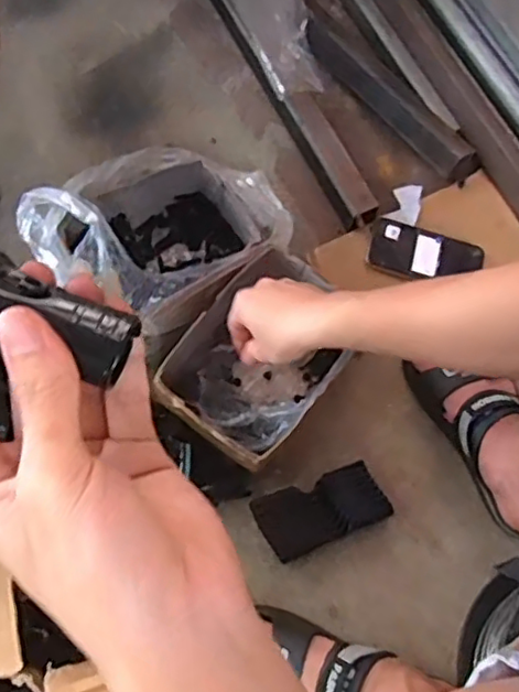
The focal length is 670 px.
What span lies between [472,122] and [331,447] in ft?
1.582

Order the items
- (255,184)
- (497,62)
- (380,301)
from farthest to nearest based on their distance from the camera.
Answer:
(497,62) > (255,184) > (380,301)

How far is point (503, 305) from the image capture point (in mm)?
450

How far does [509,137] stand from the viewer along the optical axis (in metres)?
0.879

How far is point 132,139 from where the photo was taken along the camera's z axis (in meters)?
0.877

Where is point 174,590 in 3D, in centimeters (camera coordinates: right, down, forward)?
(-2.8, 8.2, 22.3)

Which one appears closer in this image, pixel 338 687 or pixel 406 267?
pixel 338 687

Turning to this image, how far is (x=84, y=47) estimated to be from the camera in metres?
0.930

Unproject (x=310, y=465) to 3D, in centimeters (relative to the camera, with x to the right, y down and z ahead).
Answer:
(5.7, 13.4, 74.5)

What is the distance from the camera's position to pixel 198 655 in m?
0.217

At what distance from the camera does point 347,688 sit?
596mm

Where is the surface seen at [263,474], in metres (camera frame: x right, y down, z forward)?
(0.005, 0.140, 0.725)

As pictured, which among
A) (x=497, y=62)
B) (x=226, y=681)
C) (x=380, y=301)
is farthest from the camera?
(x=497, y=62)

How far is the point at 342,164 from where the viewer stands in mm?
832

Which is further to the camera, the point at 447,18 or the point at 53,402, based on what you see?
the point at 447,18

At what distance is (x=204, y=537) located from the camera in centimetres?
24.6

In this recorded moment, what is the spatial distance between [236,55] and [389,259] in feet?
1.252

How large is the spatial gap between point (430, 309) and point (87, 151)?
1.872ft

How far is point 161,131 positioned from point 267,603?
59.7 cm

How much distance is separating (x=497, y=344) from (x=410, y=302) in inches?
2.80

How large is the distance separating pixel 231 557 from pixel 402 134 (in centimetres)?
76.3

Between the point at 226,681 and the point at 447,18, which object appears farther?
the point at 447,18

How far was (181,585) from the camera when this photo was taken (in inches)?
8.89
